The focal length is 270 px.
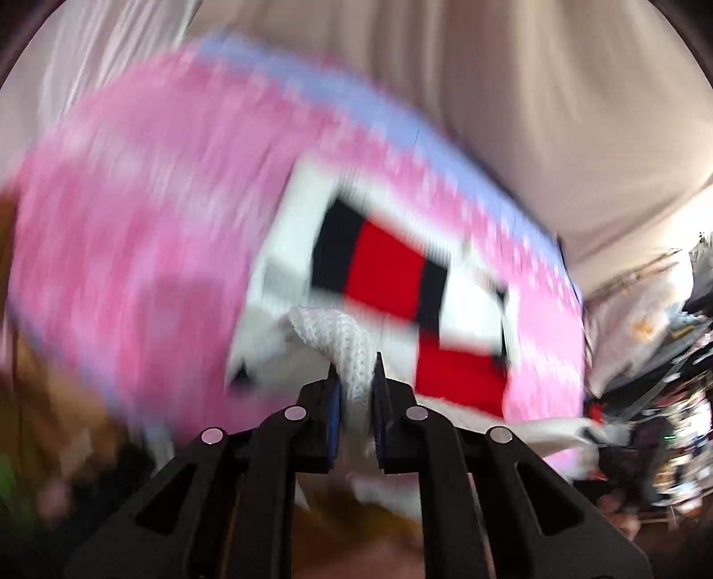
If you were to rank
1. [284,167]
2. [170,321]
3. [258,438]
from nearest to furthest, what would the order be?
[258,438]
[170,321]
[284,167]

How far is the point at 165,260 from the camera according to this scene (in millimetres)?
257

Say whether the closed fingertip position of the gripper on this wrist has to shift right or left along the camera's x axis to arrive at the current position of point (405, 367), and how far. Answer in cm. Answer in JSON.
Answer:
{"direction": "right", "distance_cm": 6.8}

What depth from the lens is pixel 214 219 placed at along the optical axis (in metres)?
0.300

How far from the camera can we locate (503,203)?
690 millimetres

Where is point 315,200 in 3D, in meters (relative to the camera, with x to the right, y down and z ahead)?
(-0.059, -0.133, 0.382)

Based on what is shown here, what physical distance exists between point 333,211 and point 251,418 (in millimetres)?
299

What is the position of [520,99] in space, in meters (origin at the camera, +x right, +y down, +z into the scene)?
(0.379, -0.442, 0.424)

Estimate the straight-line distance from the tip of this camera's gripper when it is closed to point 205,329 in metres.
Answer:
0.205

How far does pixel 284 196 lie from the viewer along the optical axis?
0.358 meters

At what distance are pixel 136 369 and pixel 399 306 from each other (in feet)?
1.137

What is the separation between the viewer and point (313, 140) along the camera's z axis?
422 millimetres

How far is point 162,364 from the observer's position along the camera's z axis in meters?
0.219

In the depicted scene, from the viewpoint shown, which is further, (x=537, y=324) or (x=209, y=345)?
(x=537, y=324)

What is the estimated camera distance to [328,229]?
37.6cm

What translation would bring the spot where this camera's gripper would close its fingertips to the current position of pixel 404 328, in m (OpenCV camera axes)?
(0.069, 0.019, 0.251)

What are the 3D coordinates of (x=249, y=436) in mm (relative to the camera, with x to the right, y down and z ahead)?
(-31, 42, 66)

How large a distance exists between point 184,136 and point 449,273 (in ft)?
1.665

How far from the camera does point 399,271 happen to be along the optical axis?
41.3 centimetres

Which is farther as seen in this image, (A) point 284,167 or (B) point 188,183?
(A) point 284,167

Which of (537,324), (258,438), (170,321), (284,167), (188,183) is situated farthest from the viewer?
(537,324)

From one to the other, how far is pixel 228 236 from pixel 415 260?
0.939 ft

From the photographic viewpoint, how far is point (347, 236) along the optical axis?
387mm

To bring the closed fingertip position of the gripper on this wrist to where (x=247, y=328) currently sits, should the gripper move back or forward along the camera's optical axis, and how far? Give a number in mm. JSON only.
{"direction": "forward", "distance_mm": 147}

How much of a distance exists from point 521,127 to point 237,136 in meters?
0.631

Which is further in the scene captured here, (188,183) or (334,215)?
(334,215)
